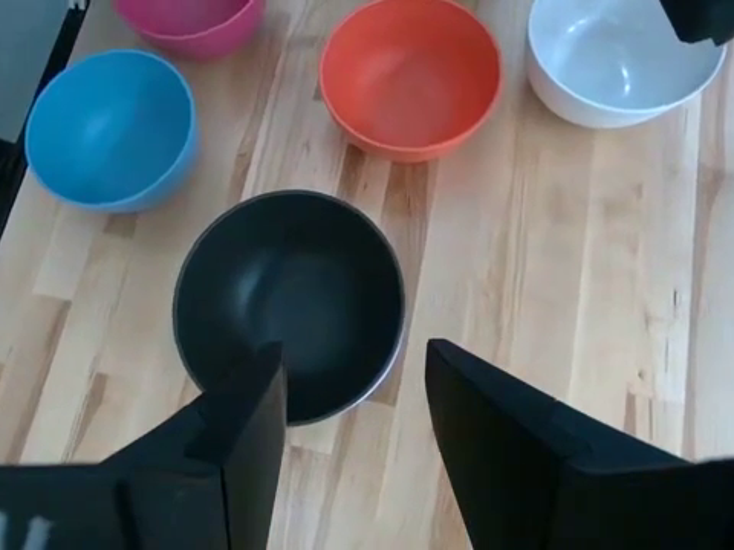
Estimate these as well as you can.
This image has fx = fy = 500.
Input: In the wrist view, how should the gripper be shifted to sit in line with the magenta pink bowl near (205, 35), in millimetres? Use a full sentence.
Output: The end effector points straight at the magenta pink bowl after shifting 107mm to the left and 100mm up.
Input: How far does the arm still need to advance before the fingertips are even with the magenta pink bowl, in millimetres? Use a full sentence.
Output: In the pointing direction, the distance still to close between the jaws and the magenta pink bowl is 383mm.
